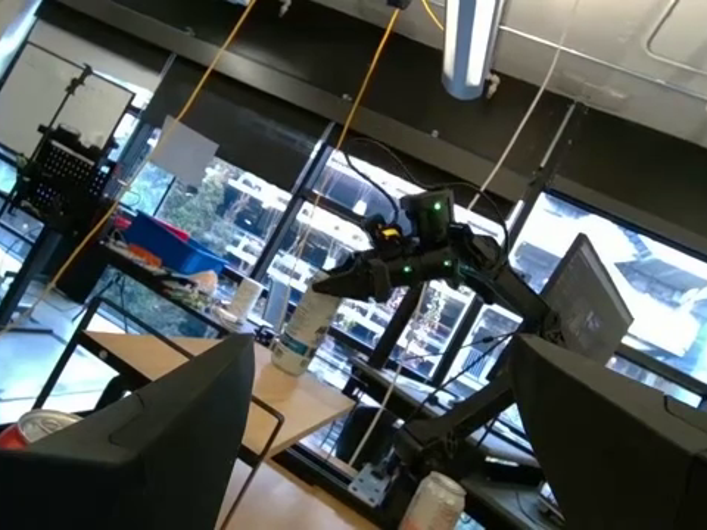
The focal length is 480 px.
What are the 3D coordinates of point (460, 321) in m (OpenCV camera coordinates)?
(0.716, 0.384, 3.250)

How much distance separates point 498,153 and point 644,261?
1.204 metres

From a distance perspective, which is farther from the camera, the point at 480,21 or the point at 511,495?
the point at 480,21

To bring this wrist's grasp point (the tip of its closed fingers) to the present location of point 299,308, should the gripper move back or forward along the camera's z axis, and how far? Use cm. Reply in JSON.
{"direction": "forward", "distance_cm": 57.8}

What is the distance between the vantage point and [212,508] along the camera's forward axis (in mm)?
80

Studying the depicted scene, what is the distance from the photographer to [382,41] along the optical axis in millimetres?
3557

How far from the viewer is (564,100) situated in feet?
11.014

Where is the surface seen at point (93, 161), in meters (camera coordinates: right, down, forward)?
(-1.264, -0.504, 2.260)

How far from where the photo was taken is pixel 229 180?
369.4cm

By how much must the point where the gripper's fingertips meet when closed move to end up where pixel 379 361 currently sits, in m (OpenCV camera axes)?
(0.064, 0.248, 1.216)

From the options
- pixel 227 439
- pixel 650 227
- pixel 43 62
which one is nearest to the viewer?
pixel 227 439

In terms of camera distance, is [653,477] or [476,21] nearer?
[653,477]

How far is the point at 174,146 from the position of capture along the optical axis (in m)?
2.937

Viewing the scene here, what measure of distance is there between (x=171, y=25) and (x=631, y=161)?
3.616 m

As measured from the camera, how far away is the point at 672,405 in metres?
0.071

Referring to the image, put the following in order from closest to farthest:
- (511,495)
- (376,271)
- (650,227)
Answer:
(376,271), (511,495), (650,227)

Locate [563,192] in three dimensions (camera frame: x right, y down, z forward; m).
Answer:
(1.419, -0.494, 3.285)

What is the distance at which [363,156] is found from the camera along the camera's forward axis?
11.738ft

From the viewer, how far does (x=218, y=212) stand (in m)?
3.678

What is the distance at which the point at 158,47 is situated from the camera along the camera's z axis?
12.528ft

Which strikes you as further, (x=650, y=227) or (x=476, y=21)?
(x=650, y=227)

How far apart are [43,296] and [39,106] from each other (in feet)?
4.800

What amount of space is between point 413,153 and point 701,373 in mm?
2370

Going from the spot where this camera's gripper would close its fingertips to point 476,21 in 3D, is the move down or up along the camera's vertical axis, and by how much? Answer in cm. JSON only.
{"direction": "up", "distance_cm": 131.8}

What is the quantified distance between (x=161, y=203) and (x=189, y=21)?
150.7 cm

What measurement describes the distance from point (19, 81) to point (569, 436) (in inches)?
183.44

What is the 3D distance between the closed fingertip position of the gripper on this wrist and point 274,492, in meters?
0.623
